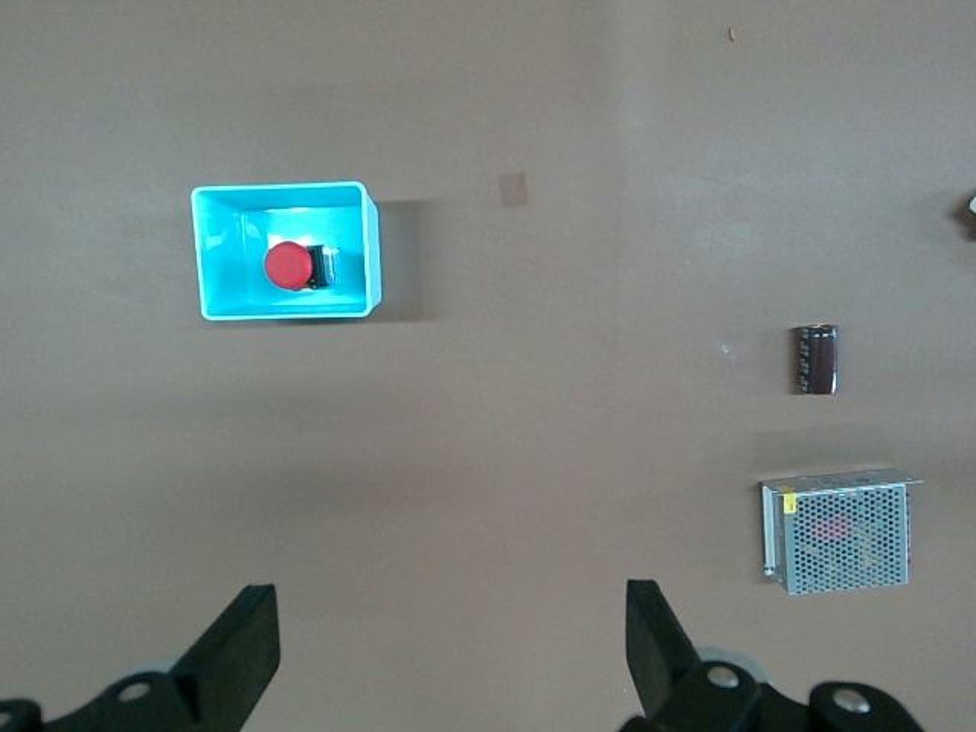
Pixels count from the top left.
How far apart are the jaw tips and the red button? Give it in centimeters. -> about 38.1 centimeters
